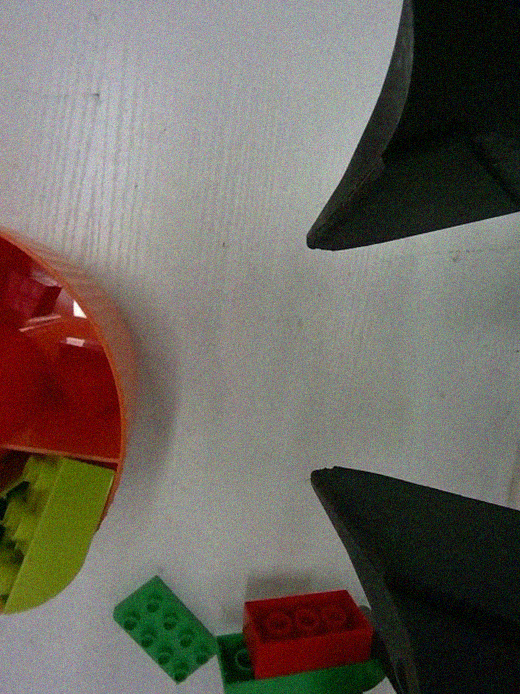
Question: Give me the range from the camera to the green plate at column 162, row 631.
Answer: 0.254 m

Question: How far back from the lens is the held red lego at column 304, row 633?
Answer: 0.222 m

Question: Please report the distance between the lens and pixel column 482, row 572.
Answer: 0.082 m

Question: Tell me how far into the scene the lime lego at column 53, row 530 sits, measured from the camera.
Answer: 0.137 m

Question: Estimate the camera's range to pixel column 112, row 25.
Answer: 0.216 m

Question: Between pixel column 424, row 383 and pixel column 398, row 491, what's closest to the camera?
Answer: pixel column 398, row 491

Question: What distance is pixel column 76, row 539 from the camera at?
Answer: 0.141 m

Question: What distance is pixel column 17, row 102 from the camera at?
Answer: 0.212 m

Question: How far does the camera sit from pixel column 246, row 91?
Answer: 0.233 m

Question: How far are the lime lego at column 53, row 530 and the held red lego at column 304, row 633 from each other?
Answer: 0.153 m

